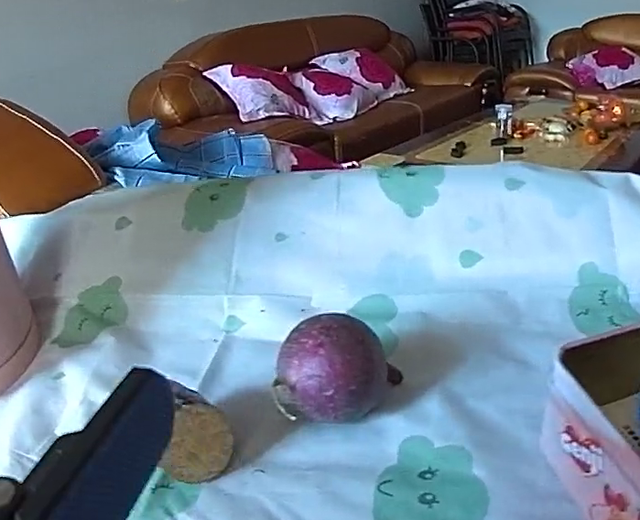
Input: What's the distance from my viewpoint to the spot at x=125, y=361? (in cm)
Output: Maybe 31.0 cm.
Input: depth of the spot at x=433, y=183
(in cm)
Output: About 35.6 cm.
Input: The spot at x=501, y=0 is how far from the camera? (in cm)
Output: 393.0 cm.
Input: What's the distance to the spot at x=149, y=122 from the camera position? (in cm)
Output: 141.8 cm, roughly.
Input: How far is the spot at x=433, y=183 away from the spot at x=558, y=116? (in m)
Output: It's about 1.870 m.
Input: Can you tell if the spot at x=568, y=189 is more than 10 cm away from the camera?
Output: Yes
